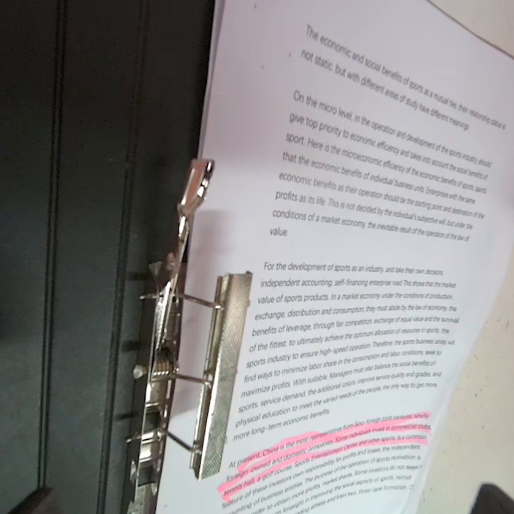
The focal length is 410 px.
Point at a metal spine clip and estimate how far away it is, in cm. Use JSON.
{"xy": [159, 372], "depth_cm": 13.9}
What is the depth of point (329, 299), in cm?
18.7
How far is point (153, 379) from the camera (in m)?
0.139
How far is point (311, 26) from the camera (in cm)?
14.2
